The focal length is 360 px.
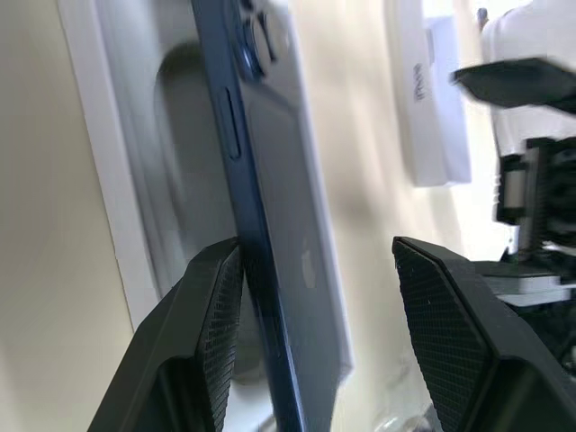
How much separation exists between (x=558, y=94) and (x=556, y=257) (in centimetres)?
7.7

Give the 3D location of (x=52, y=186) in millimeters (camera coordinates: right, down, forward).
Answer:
(-64, -9, 96)

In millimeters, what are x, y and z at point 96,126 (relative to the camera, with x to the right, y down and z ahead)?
(-56, -27, 104)

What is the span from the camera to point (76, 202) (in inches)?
3.94

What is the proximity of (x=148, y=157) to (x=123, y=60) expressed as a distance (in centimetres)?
3.0

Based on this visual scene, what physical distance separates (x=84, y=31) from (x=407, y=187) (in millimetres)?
248

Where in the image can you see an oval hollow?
[193,135]

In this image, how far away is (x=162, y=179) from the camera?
0.12m

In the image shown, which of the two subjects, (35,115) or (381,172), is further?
(381,172)

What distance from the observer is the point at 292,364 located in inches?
3.75

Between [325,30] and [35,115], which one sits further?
[325,30]

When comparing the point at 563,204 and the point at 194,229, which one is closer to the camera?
the point at 194,229

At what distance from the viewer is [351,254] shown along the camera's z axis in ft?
0.70

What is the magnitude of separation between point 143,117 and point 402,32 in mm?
264

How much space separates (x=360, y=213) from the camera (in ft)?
0.75

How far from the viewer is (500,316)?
2.46 inches

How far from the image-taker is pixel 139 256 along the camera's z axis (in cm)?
11.0

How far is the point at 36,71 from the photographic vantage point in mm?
94
